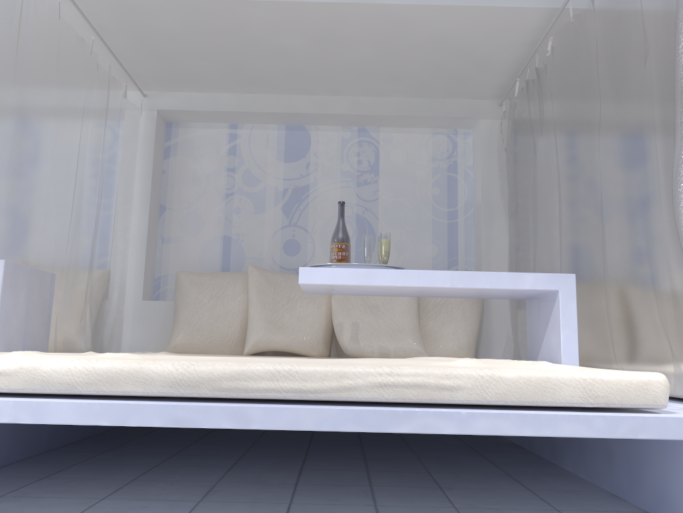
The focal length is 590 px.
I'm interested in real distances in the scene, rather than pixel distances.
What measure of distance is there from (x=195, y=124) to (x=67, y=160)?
1291mm

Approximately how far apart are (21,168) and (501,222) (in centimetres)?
254

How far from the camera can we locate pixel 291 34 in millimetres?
2976

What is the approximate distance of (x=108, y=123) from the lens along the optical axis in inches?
123

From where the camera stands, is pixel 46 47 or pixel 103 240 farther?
pixel 103 240

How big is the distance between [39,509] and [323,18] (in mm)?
2315

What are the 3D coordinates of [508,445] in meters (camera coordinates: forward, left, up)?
(2.91, -0.82, -0.93)

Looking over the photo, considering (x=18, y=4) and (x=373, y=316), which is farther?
(x=373, y=316)

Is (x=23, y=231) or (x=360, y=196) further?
(x=360, y=196)

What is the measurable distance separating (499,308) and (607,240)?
1.43 m

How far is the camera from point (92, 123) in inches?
117

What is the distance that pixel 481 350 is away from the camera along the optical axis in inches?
135

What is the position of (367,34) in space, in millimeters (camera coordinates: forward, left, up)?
(2958, -128, 1109)

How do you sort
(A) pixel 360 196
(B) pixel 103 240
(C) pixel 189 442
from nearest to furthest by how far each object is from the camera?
(C) pixel 189 442
(B) pixel 103 240
(A) pixel 360 196

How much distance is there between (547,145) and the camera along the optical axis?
2824mm

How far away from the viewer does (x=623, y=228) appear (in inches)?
79.3

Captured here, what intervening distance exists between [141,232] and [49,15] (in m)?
1.38

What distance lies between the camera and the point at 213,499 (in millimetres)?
1712

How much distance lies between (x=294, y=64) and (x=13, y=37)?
1.47 meters

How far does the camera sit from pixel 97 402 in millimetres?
1417

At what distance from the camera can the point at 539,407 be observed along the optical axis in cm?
155

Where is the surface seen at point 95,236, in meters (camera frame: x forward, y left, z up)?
(3.00, 1.25, 0.10)

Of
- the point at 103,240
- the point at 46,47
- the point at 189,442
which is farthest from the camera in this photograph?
the point at 103,240
